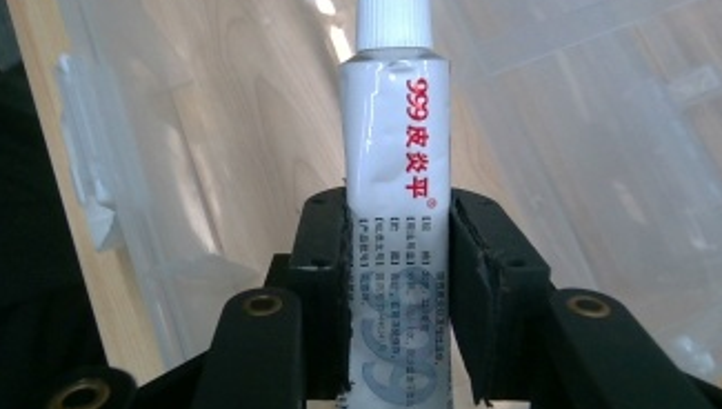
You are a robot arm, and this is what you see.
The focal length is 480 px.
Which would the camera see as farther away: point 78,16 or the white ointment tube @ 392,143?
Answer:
point 78,16
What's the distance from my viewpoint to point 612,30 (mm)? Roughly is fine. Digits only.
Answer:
290
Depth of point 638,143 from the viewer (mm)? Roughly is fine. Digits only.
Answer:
276
